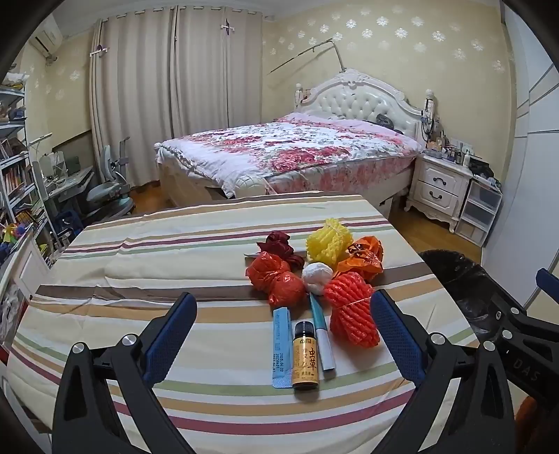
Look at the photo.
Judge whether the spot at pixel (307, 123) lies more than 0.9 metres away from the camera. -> Yes.
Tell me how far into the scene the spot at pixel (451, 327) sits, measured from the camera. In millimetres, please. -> 191 millimetres.
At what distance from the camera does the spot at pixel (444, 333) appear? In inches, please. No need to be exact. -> 7 inches.
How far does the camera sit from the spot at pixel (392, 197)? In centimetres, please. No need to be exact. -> 149 centimetres.
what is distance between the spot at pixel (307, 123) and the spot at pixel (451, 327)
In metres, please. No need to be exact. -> 2.31 metres.
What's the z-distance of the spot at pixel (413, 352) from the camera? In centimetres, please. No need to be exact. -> 6 centimetres.
